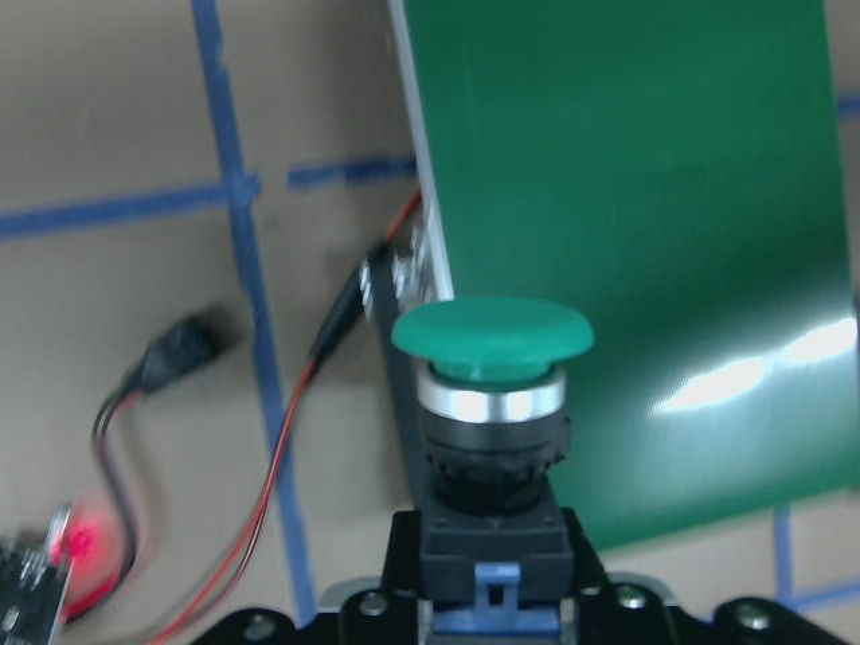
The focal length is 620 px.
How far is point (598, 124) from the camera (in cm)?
21.1
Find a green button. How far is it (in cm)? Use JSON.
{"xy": [485, 341], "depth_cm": 11.9}
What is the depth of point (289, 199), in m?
0.269
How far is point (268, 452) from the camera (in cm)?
27.7
